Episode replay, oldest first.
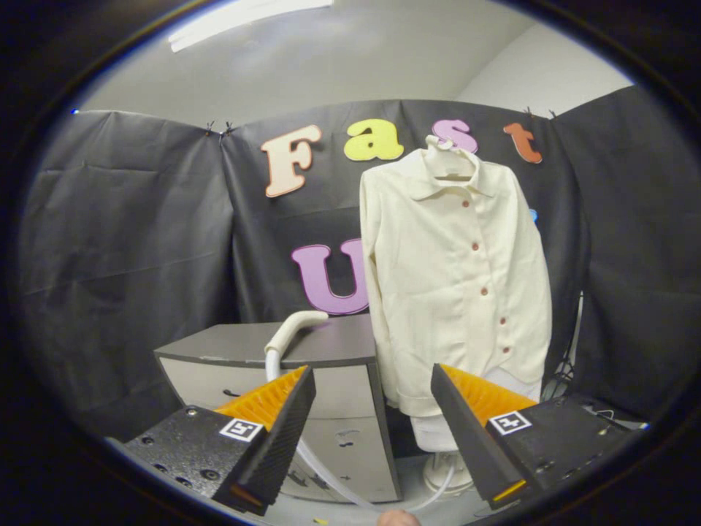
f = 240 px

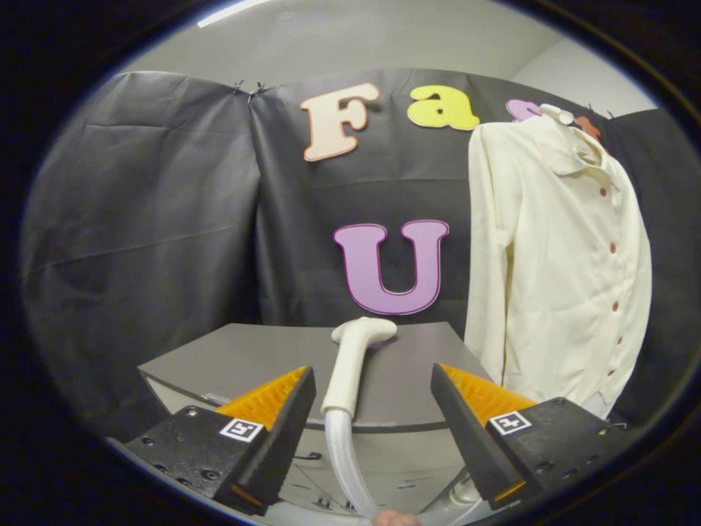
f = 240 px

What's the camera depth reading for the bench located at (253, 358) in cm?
~34.5 centimetres
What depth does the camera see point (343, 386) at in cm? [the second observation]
~21.2 centimetres
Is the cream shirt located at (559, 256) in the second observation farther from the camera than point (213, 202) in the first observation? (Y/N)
N
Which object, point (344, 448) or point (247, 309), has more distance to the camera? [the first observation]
point (247, 309)
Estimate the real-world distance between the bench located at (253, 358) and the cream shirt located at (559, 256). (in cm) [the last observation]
~47.4 centimetres
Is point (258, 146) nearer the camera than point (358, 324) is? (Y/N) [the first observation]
N
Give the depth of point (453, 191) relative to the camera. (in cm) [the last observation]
~60.1 centimetres
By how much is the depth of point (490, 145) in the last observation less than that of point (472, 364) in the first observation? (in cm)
14.3 centimetres
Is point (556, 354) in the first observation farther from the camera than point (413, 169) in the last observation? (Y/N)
Y
